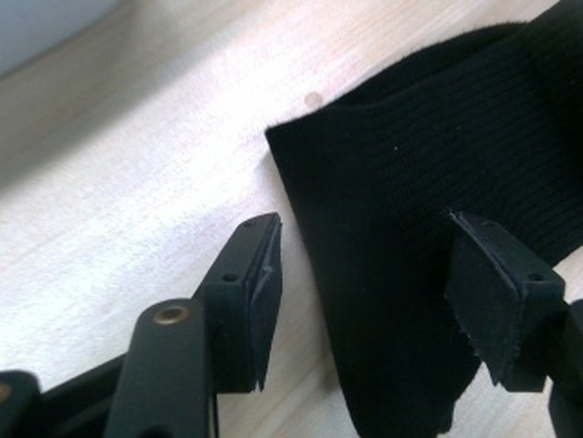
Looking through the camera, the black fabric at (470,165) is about 0.11m away.
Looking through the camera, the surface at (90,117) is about 0.12m away.
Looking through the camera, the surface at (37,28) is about 0.11m away.
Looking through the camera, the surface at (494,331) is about 0.07m away.
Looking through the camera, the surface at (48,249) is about 0.12m away.
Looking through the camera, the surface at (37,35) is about 0.11m away.
